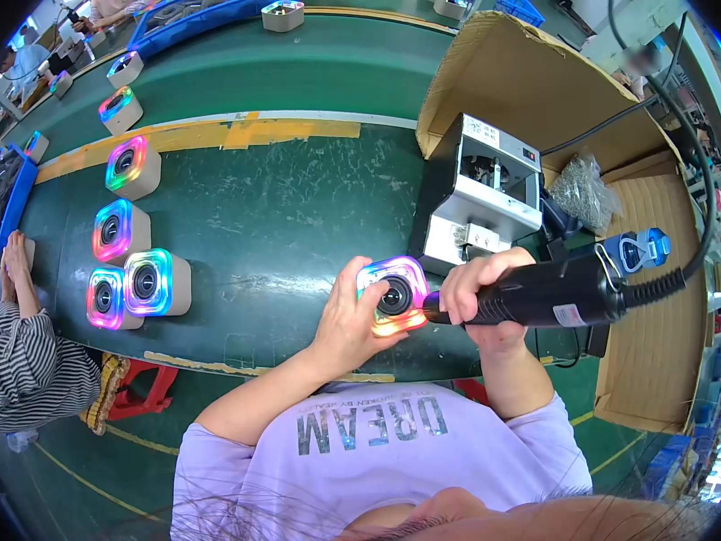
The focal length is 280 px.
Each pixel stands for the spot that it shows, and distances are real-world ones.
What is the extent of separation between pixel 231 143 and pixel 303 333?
334mm

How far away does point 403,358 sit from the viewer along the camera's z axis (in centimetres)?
38.4

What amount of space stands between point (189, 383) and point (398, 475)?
41.07 inches

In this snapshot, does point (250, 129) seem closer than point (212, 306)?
No

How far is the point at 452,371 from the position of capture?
1.274ft

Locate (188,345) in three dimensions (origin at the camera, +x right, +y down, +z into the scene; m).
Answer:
(-0.255, 0.109, 0.344)

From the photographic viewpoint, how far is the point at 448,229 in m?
0.336

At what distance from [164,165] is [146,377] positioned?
0.764 metres

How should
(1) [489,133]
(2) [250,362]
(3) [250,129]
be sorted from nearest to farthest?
(1) [489,133]
(2) [250,362]
(3) [250,129]

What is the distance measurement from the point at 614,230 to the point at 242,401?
816mm

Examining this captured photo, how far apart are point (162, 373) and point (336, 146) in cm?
96.3

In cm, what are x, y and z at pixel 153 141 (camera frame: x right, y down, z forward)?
(-39.6, -25.0, 37.7)

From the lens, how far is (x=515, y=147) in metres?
0.293

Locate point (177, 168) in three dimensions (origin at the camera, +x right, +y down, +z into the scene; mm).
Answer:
(-319, -180, 383)

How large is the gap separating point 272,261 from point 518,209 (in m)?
0.329

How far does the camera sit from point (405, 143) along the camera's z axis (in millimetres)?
433

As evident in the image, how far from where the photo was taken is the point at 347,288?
30.5 centimetres

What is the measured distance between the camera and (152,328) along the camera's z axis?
0.342m

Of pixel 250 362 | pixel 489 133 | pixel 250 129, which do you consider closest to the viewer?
pixel 489 133

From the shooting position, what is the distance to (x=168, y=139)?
15.07 inches

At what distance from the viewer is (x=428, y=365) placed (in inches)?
15.18

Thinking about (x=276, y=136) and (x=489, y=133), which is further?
(x=276, y=136)
